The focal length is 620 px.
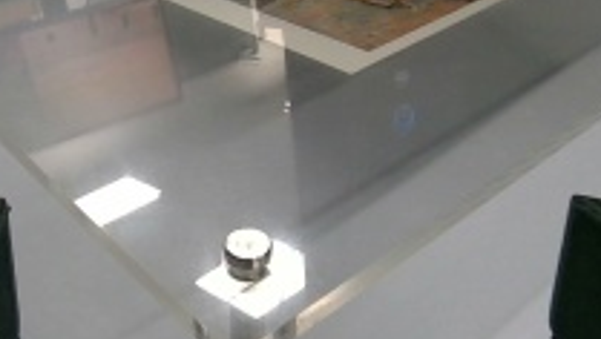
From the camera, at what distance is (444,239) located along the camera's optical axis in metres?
0.202

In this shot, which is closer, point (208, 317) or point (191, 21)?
point (208, 317)

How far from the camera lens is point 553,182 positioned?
23.2 cm

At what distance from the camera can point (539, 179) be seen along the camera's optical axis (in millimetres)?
232

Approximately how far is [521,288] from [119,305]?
118mm

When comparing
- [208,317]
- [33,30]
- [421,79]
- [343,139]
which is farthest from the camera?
[33,30]

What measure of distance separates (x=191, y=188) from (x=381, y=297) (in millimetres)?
82

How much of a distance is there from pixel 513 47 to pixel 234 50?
0.074 meters

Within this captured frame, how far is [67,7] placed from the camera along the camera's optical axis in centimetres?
19.9

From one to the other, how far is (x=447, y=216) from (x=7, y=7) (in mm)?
164

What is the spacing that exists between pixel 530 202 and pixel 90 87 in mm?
151

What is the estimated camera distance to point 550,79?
161mm

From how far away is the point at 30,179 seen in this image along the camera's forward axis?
18.3cm

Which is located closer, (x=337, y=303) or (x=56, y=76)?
(x=337, y=303)

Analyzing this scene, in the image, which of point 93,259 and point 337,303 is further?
point 93,259

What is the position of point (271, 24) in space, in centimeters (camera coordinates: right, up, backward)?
(-0.9, 4.2, -18.5)

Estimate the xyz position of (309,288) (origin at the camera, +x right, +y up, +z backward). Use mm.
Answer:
(1, -19, -99)

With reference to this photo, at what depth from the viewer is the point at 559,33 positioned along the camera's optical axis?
0.601 feet

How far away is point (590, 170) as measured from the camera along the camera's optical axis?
24.1cm

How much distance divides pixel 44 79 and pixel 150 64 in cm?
2.8

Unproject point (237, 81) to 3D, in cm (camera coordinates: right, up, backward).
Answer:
(-1.6, 2.2, -15.6)

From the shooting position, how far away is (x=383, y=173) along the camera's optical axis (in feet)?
0.413

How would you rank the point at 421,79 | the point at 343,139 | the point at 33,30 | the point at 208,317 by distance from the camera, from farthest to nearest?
the point at 33,30 → the point at 421,79 → the point at 343,139 → the point at 208,317
